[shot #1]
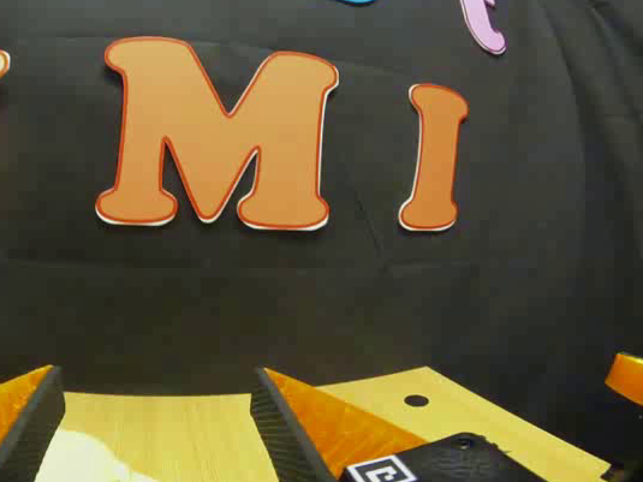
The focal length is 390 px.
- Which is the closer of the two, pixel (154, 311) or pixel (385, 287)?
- Pixel (154, 311)
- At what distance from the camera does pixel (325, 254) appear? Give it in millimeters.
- 635 mm
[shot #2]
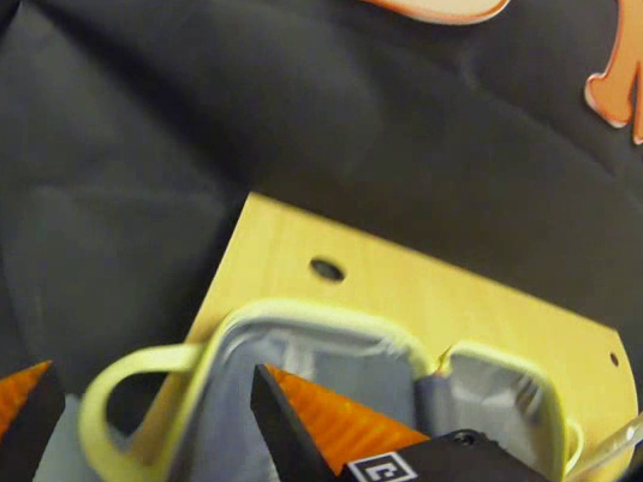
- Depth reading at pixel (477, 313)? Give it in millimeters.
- 548 mm
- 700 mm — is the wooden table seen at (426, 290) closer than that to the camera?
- Yes
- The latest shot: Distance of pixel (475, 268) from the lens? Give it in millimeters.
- 633 mm
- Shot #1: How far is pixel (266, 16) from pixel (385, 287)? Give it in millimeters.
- 546 mm
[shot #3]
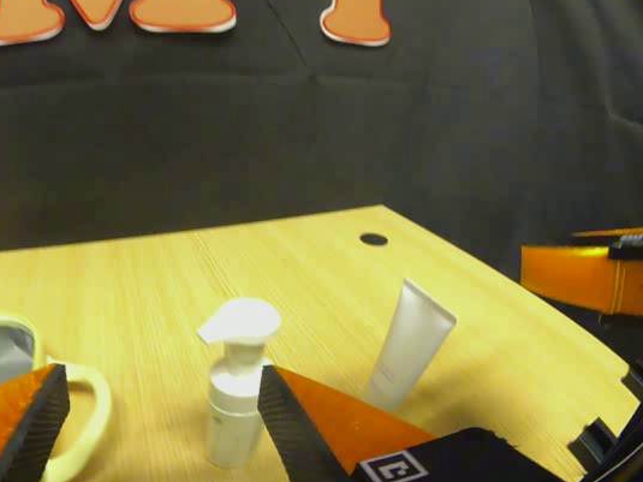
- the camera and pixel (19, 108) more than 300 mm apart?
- Yes
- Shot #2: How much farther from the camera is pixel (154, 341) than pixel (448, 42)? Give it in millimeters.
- 305 mm
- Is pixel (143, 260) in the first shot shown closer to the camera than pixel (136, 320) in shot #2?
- Yes
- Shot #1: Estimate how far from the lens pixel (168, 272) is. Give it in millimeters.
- 564 mm
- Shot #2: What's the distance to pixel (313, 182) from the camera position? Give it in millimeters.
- 572 mm
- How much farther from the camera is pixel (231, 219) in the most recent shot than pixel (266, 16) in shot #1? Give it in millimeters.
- 202 mm
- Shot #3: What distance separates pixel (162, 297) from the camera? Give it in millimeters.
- 502 mm
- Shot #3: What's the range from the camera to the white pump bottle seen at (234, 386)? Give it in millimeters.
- 216 mm
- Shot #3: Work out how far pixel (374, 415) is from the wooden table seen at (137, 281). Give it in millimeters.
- 503 mm
